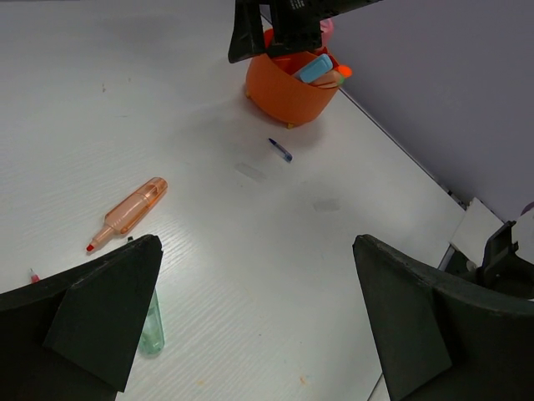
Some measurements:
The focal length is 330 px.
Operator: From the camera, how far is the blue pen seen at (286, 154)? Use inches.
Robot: 20.3 inches
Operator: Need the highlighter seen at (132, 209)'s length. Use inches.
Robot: 4.5 inches
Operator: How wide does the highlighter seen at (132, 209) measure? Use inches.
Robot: 1.1 inches
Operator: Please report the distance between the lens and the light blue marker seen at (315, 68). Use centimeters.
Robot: 46.8 centimeters
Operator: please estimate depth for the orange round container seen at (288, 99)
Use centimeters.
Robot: 50.2 centimeters
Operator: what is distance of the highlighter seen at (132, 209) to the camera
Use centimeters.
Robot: 34.8 centimeters
